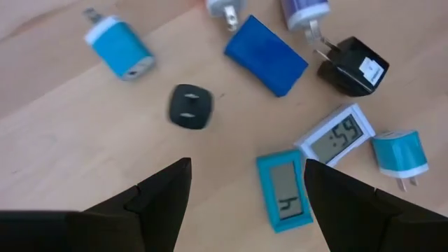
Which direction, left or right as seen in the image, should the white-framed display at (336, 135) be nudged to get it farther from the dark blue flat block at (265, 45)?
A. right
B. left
A
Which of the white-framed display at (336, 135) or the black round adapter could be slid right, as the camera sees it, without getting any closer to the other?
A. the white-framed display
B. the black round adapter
A
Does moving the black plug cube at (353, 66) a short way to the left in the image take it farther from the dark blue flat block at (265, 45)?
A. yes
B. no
B
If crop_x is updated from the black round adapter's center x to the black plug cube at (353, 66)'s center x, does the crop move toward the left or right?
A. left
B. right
B
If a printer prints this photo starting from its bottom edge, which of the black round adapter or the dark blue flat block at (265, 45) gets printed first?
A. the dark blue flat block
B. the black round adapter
B
